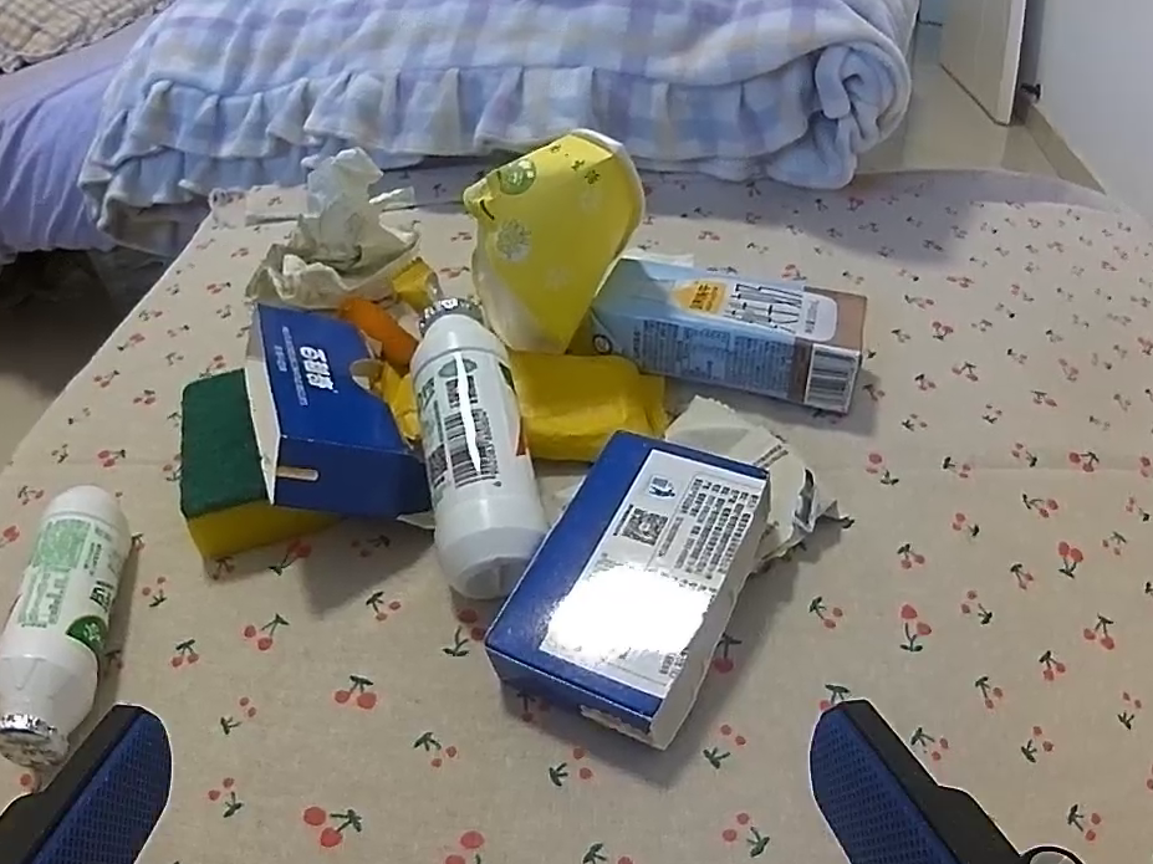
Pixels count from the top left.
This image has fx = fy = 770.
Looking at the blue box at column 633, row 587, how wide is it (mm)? 60
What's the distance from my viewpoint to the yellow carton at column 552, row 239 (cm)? 28.3
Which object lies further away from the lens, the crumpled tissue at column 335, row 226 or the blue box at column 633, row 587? crumpled tissue
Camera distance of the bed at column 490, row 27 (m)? 0.440
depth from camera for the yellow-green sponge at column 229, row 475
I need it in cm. 27.4
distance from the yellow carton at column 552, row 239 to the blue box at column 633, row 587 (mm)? 141
